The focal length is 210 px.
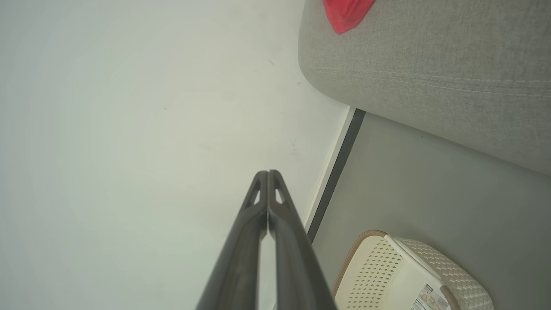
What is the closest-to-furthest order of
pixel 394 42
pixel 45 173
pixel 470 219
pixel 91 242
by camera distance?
pixel 394 42 < pixel 470 219 < pixel 45 173 < pixel 91 242

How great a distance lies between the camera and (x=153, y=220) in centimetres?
63.0

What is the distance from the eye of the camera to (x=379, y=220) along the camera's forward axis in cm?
55.9

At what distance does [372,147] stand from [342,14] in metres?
0.45

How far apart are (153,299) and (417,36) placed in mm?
990

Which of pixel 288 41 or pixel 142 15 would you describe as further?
pixel 288 41

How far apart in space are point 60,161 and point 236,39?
0.53 meters

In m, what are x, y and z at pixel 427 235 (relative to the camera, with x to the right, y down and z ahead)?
(0.322, 0.137, 0.443)

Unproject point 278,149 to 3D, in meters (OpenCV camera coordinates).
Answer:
(0.007, -0.066, 0.643)

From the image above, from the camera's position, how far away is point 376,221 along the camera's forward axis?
1.856 ft

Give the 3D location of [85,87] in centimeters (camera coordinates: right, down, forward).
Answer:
(-43.1, -18.9, 45.9)

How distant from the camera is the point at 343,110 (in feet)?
2.11

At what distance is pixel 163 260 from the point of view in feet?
2.27

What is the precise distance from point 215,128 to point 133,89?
0.20 m

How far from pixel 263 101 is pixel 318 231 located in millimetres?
498

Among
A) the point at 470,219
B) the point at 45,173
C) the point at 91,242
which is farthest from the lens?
the point at 91,242

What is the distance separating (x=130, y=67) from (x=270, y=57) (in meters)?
0.33

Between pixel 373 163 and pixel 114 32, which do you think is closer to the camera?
pixel 114 32

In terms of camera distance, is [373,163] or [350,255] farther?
[373,163]

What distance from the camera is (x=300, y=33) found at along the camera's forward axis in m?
0.41

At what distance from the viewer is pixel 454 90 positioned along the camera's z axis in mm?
154

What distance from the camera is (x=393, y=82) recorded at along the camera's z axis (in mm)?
206

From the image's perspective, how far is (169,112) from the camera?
526 mm
